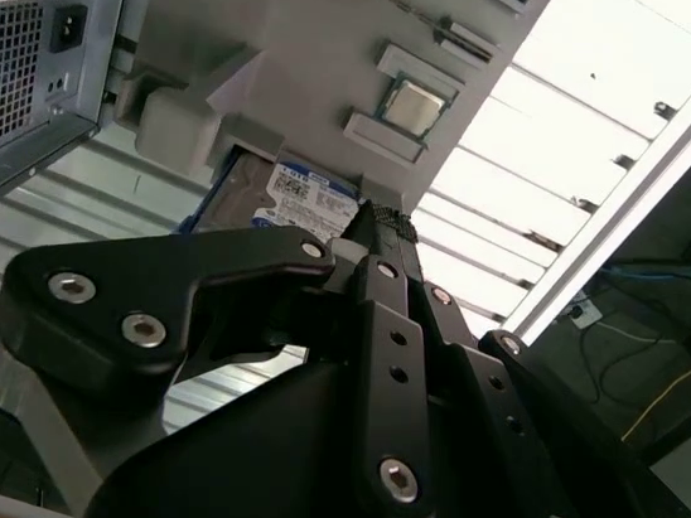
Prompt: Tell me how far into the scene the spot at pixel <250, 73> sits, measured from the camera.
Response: 319mm

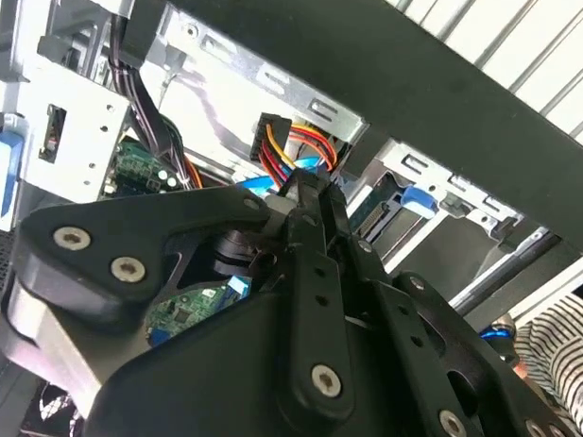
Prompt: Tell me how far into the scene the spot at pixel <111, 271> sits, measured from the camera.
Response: 68mm

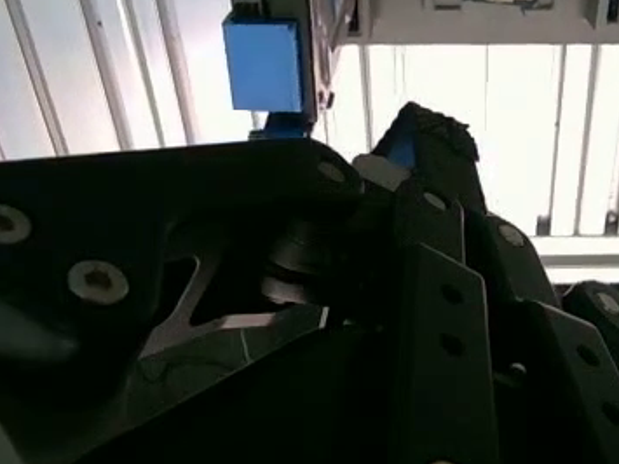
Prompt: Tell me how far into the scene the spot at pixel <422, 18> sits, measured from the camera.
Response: 330mm

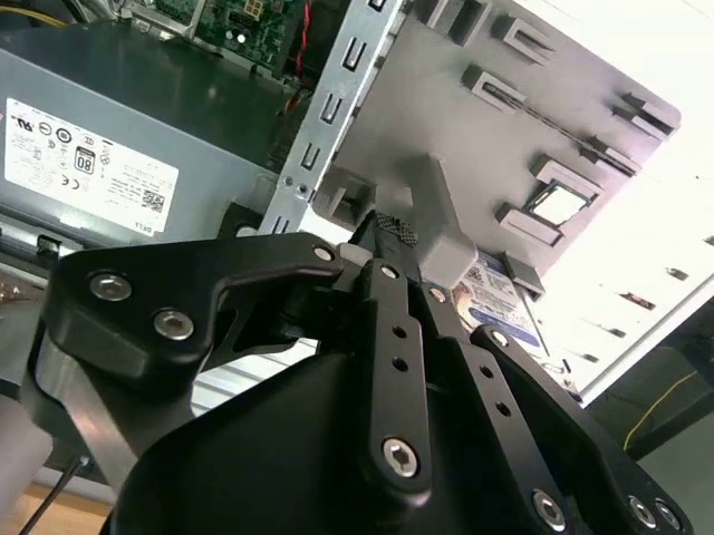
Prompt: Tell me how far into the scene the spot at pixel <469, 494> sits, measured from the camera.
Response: 71mm

